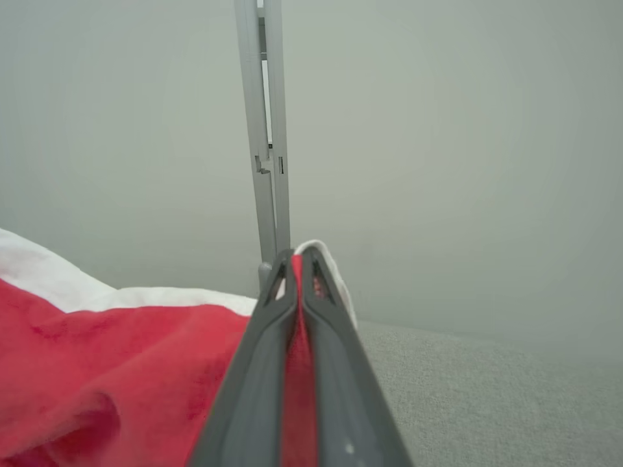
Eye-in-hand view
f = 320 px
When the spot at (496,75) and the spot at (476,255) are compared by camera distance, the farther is the spot at (476,255).
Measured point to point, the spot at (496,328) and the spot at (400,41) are 61 cm apart.
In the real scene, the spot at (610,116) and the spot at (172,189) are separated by 82 cm, point to point.
